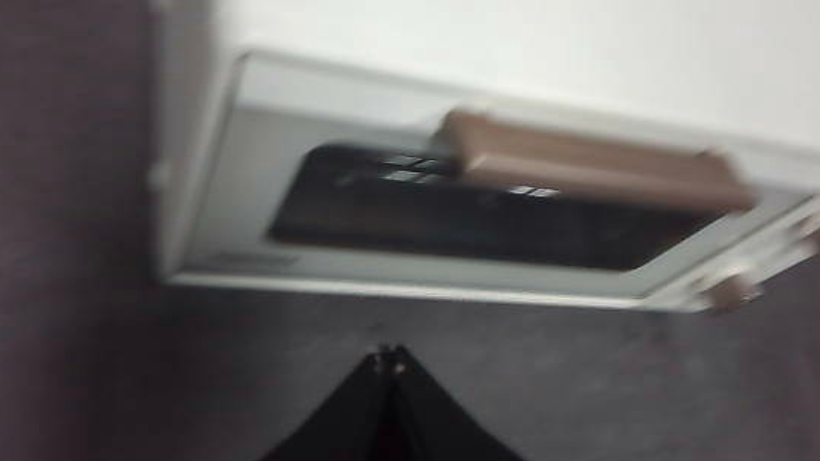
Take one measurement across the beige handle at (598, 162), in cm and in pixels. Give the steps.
Real span ≈ 2.3 cm
Edges: (592, 197), (602, 141)
Span in pixels = √((602 − 592)² + (197 − 141)²) = 57 px
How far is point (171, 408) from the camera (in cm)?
34.6
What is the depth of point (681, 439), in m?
0.460
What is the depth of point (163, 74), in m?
0.396
